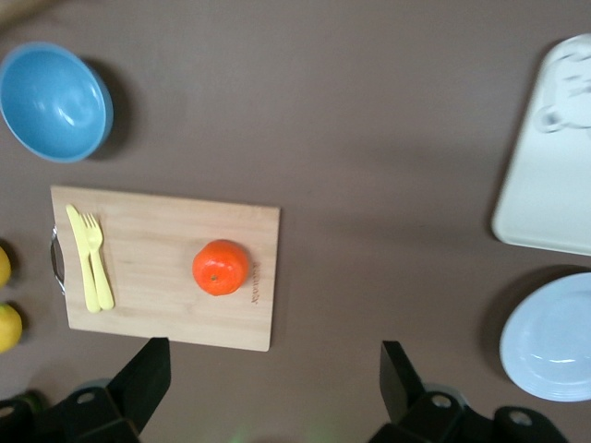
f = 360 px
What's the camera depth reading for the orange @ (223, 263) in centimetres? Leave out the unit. 47.1
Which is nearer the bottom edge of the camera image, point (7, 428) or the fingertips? point (7, 428)
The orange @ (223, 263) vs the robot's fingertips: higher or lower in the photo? higher
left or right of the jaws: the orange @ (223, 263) left
